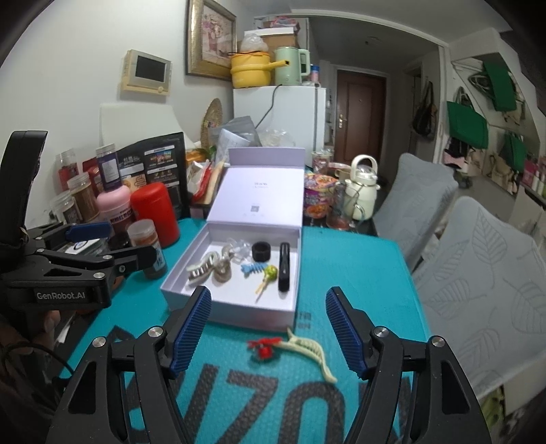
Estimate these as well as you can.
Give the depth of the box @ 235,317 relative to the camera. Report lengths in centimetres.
Around 30.5 centimetres.
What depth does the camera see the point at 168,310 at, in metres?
Around 0.335 metres.
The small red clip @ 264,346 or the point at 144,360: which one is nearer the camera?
The point at 144,360.
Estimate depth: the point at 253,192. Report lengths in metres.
Around 0.527 metres.
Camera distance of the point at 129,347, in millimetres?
Around 65 millimetres.
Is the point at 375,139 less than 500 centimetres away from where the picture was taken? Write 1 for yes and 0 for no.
1
